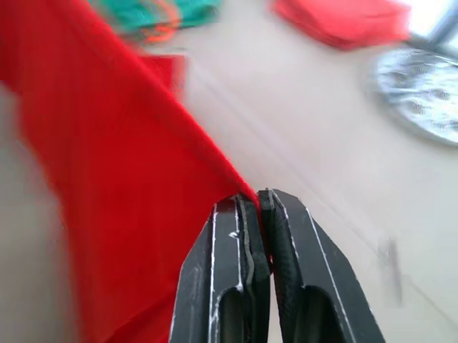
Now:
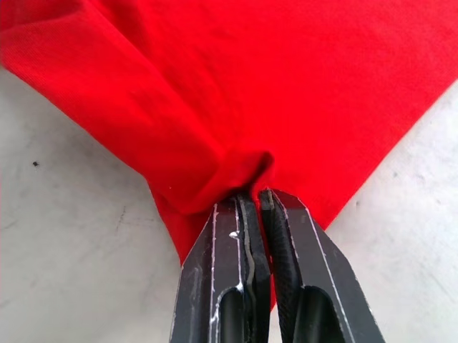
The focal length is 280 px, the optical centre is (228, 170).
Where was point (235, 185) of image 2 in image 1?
moved
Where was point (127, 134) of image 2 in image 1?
out of view
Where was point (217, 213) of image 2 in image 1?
on the gripper
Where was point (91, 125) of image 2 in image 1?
out of view
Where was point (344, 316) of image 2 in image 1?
on the gripper
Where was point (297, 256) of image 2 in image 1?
on the gripper
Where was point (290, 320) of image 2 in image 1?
on the gripper
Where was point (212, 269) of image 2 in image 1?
on the gripper
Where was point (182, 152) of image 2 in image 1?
out of view
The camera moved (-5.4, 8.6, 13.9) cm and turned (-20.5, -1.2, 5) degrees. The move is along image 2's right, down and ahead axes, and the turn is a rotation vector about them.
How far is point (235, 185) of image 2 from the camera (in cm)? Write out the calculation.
Match in image 1: it moved, so can't triangulate
Depth ≈ 8.5 cm
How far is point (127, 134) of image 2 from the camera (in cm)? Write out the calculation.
Match in image 1: out of view, so can't triangulate
Depth ≈ 9.0 cm
